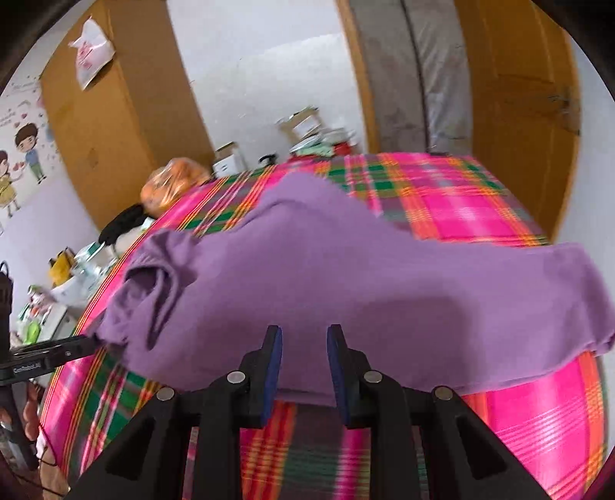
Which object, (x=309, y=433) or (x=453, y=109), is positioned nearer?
(x=309, y=433)

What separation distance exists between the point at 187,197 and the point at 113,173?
0.79m

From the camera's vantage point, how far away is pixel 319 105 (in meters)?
1.08

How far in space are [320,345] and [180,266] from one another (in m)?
0.22

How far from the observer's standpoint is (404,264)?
0.20 m

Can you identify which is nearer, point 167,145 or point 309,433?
point 309,433

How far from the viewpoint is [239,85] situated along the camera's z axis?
1.01 meters

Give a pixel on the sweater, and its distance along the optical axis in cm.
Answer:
(327, 277), 19.8 cm

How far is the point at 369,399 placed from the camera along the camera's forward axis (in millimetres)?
69

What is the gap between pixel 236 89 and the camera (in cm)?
103.1

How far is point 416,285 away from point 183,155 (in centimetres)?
128.8

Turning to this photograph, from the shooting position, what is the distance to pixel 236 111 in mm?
1135

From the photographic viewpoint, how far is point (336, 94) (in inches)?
39.89

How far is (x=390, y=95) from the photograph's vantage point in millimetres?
1145

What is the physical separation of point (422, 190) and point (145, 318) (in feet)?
1.33

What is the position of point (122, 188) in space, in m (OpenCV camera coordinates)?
(-0.955, -0.431, 0.910)

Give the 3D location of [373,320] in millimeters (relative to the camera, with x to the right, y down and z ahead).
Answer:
(52, 38, 173)

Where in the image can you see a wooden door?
(519, 96)

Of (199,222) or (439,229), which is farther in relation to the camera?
(199,222)
